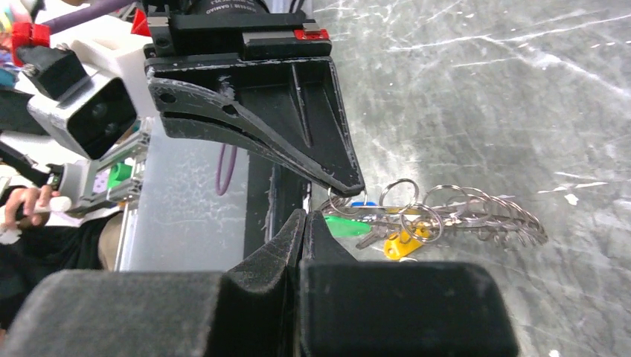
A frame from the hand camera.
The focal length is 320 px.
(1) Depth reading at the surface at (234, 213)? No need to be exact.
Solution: 19 inches
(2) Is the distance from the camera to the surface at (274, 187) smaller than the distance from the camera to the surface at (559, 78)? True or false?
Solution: false
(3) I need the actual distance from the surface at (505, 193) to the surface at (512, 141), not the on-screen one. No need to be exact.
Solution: 2 inches
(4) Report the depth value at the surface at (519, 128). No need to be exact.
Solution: 11 inches
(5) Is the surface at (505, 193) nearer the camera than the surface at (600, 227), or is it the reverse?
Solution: the surface at (600, 227)
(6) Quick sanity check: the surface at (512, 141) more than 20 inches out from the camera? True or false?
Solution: false
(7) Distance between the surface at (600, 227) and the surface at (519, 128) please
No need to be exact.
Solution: 4 inches
